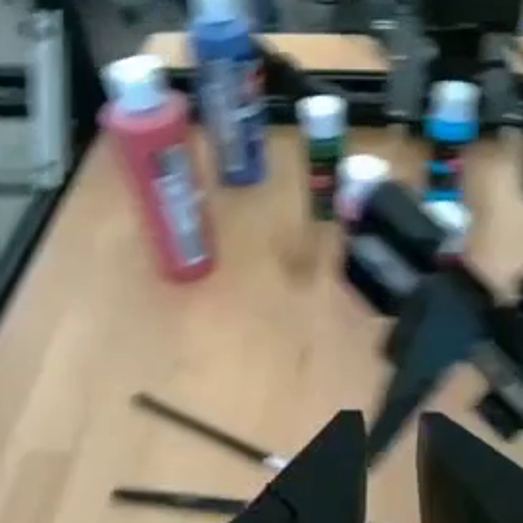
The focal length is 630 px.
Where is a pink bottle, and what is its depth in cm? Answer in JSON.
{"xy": [145, 116], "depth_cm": 38.6}
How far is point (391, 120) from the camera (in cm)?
60.1
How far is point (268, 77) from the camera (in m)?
0.597
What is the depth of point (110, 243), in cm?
51.8
